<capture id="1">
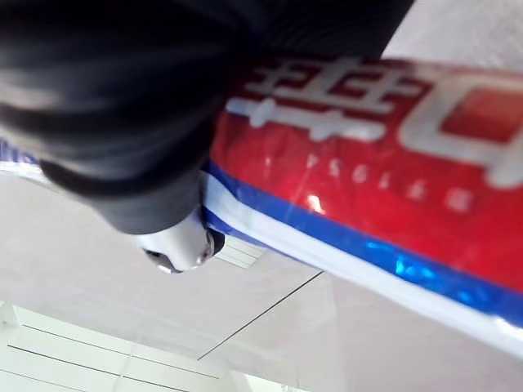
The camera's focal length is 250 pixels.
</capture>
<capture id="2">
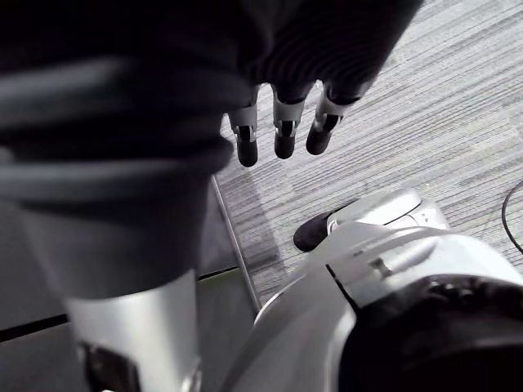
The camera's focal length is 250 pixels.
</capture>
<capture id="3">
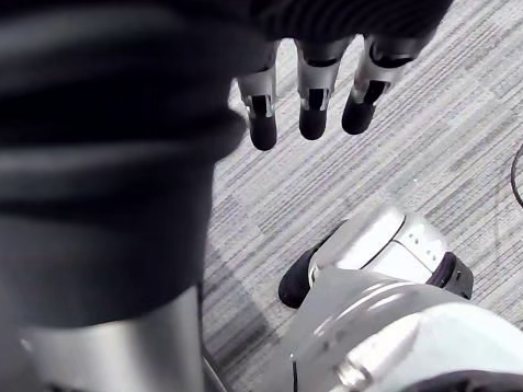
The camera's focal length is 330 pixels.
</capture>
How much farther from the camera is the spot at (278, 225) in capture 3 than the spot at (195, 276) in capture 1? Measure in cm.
18.4 cm
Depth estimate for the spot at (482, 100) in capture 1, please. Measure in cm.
4.7 cm
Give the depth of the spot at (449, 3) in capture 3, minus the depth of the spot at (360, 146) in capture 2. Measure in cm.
-56.6 cm
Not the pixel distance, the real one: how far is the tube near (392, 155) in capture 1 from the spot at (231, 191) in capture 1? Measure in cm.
3.9 cm
